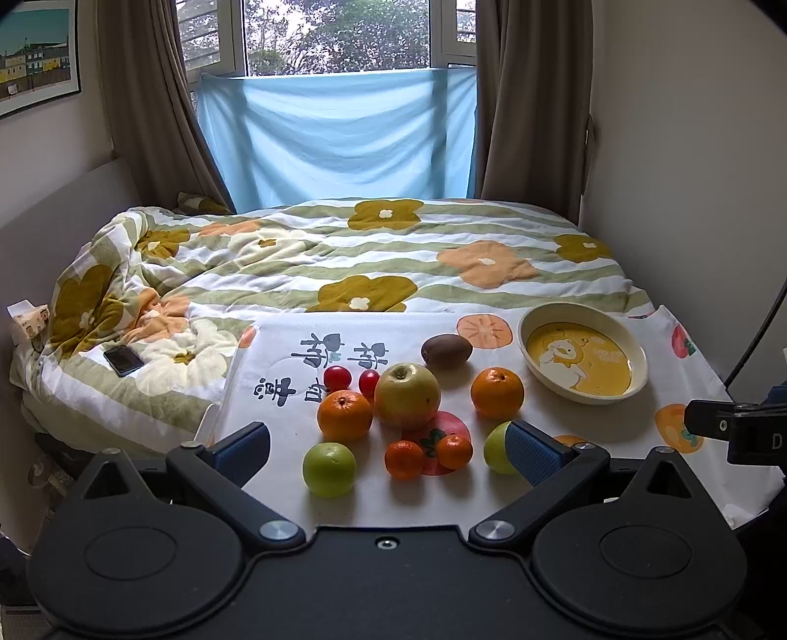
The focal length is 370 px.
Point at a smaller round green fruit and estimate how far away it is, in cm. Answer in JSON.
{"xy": [329, 463], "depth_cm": 32.5}
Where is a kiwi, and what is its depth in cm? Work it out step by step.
Location: (449, 349)
Edge pixels: (421, 351), (471, 351)
Size in pixels = 471 - 421 = 50 px
Actual size ≈ 6.7 cm
Distance = focal length · actual size / size in pixels = 370 · 6.7 / 50 = 49.6 cm
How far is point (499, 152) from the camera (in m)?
1.408
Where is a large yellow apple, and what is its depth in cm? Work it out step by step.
Location: (408, 390)
Edge pixels: (407, 363), (407, 430)
Size in pixels = 430 - 363 = 67 px
Actual size ≈ 7.2 cm
Distance = focal length · actual size / size in pixels = 370 · 7.2 / 67 = 39.8 cm
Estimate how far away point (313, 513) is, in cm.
32.3
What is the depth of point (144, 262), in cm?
100.9
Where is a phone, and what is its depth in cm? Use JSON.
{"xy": [121, 358], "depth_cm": 76.7}
